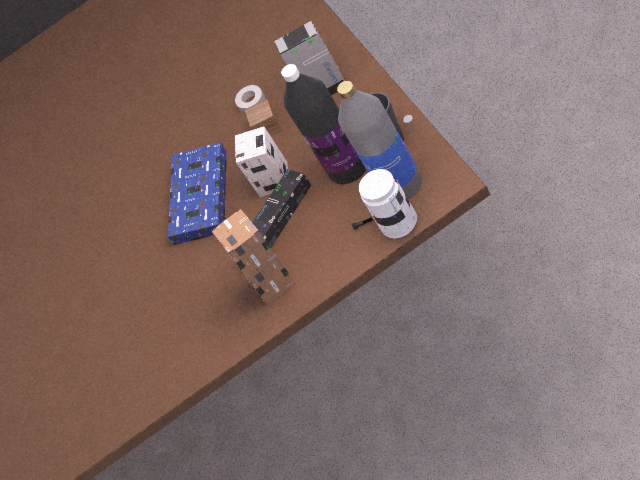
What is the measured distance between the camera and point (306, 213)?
11.630 feet

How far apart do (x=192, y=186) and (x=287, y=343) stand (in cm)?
103.1

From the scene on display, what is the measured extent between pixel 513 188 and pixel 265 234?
1.271m

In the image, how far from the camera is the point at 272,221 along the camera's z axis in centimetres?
351.1

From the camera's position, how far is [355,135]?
330.8cm

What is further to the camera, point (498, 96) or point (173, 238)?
point (498, 96)

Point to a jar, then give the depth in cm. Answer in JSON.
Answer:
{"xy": [387, 203], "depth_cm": 333.0}

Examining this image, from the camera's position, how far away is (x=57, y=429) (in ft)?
11.396

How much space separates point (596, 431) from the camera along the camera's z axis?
4117 millimetres

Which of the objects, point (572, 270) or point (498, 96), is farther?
point (498, 96)

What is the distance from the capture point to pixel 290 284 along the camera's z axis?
3448 millimetres

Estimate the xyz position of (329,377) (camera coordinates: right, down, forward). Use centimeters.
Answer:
(2.4, 34.8, 449.1)

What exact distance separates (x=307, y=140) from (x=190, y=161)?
349 millimetres

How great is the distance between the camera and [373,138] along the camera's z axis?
130.51 inches

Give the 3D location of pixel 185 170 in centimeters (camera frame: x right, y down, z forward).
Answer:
(-28.0, -14.5, 369.4)

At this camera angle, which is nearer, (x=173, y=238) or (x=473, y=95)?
(x=173, y=238)

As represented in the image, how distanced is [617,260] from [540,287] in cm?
20.0

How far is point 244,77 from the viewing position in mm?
3830
